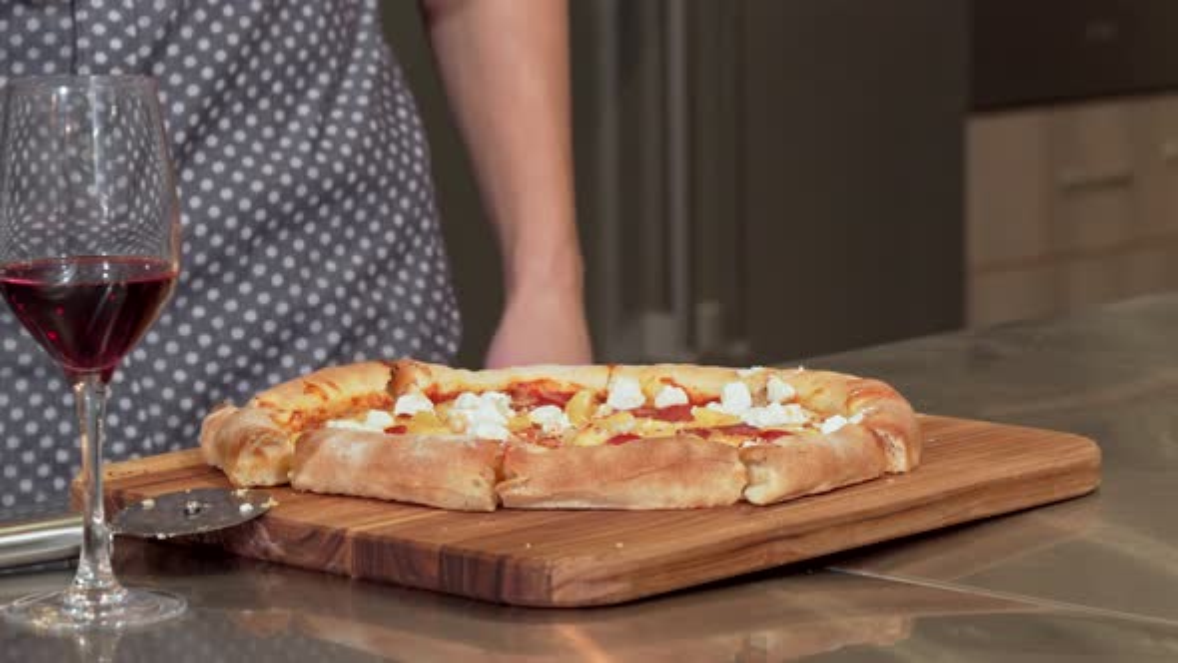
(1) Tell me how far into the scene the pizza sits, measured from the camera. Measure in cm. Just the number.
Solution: 145
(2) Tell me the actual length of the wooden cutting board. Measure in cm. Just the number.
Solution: 40
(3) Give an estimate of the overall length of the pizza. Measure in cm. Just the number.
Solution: 32
